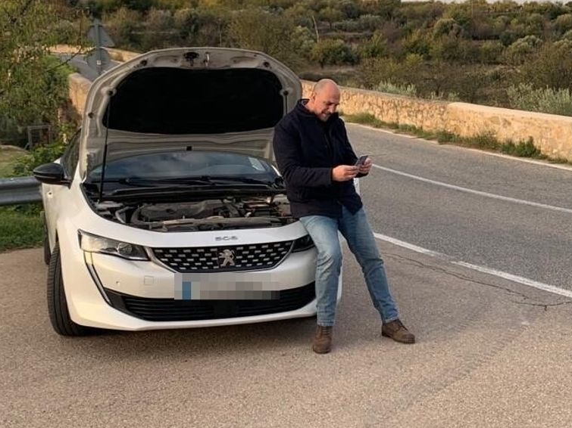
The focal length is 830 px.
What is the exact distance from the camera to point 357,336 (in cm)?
553

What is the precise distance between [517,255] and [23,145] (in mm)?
23767

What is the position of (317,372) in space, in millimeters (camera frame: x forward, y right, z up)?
(4904, 183, -925)

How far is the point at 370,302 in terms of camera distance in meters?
6.29

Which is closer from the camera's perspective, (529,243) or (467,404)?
(467,404)

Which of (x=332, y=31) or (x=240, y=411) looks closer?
(x=240, y=411)

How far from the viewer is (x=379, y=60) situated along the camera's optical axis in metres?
32.3

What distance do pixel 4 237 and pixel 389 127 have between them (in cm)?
1207

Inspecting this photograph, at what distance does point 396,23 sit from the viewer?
65.6 meters

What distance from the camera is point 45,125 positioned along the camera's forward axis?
16690mm

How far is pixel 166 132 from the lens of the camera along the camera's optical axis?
6483 mm

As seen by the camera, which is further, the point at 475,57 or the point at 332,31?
the point at 332,31

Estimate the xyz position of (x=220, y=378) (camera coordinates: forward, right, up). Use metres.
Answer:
(4.86, -0.38, -0.95)

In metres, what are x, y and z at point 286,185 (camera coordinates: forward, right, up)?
(5.28, 0.00, 0.18)

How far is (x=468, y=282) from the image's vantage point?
22.1ft

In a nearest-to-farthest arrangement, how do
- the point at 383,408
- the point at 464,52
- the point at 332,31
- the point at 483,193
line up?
1. the point at 383,408
2. the point at 483,193
3. the point at 464,52
4. the point at 332,31

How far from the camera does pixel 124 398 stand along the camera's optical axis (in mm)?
4601

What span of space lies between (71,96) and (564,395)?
23592mm

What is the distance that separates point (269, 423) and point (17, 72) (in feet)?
24.1

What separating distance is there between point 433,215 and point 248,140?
369 centimetres

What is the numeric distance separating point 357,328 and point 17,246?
406 centimetres

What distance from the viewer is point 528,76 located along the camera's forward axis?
23.5m

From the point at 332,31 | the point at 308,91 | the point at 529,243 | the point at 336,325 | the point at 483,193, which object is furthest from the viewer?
the point at 332,31
